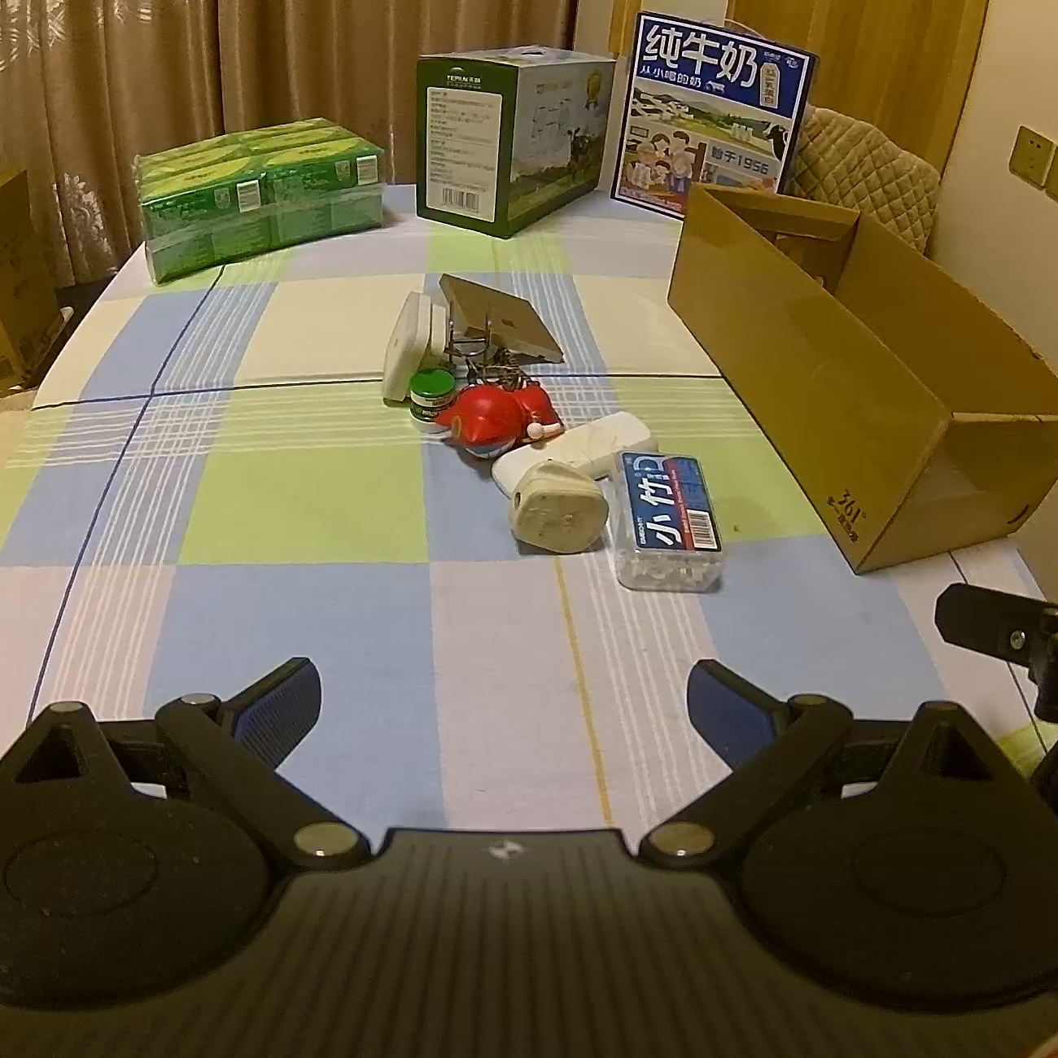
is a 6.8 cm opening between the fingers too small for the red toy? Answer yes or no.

No.

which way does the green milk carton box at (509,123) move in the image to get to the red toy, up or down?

Down.

